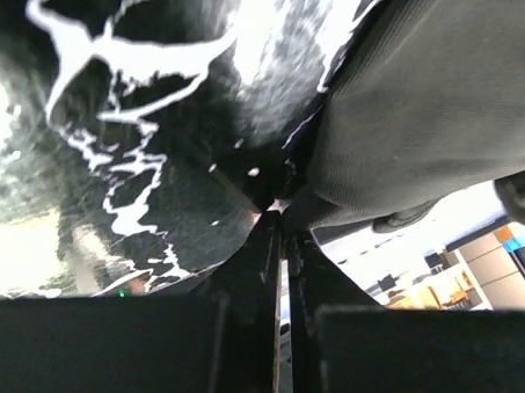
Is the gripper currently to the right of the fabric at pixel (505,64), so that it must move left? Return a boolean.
False
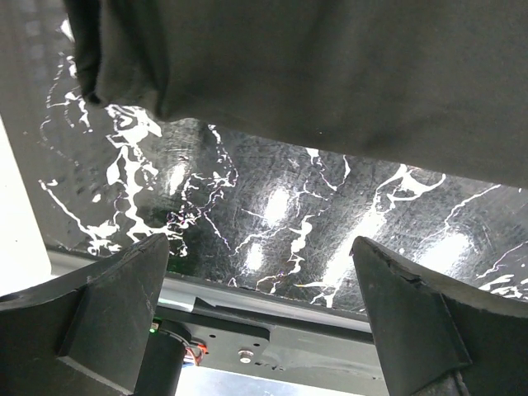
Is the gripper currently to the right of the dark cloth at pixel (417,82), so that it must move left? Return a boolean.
False
